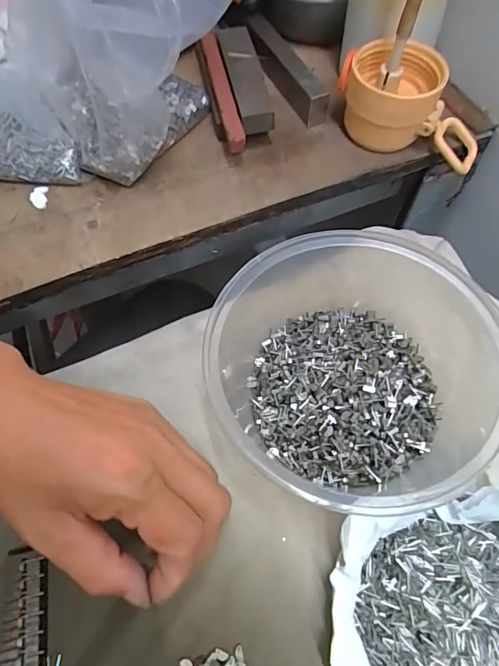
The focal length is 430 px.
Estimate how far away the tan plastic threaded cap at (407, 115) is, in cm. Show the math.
Endpoints: (345, 129), (469, 130)
True size ≈ 8.7 cm
Size in pixels = sqrt((469 - 345)^2 + (130 - 129)^2) = 124 px
Distance from the camera = focal length * true size / size in pixels = 430 * 8.7 / 124 = 30.2 cm
